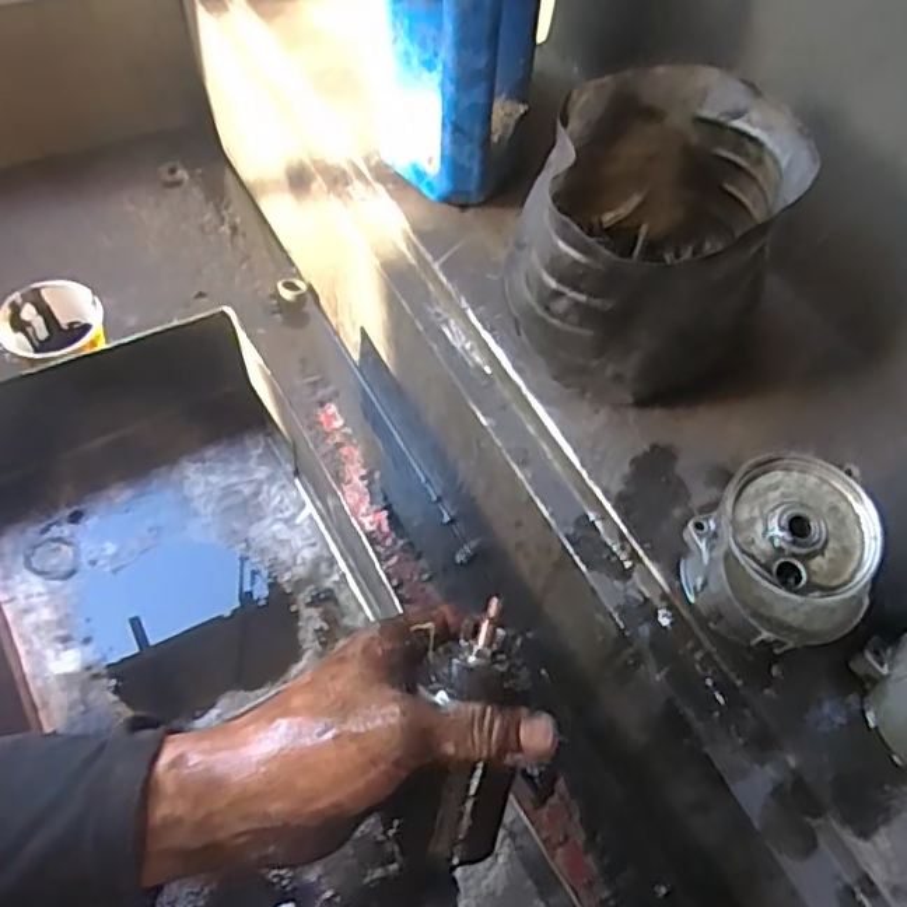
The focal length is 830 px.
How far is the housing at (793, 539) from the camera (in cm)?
49.9
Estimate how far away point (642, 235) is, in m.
0.48
